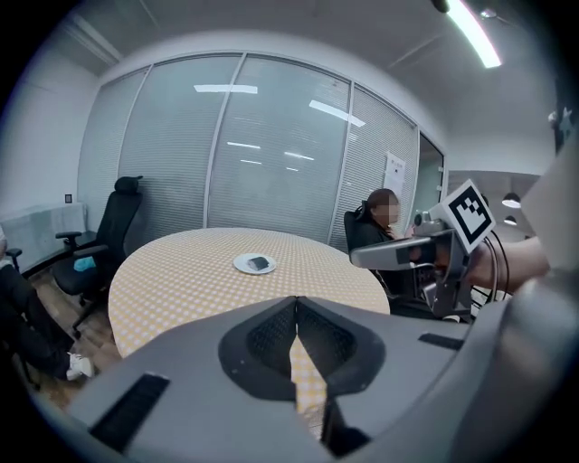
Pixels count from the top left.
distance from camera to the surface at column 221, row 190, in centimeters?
97.9 cm
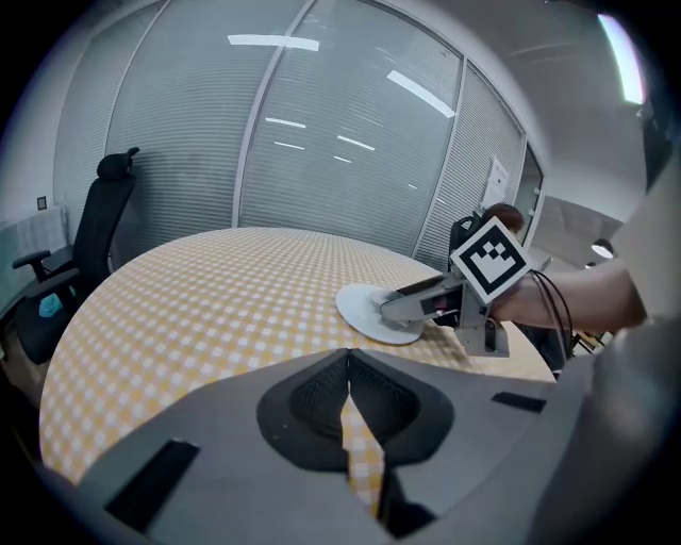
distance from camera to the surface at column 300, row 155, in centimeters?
65.0 cm
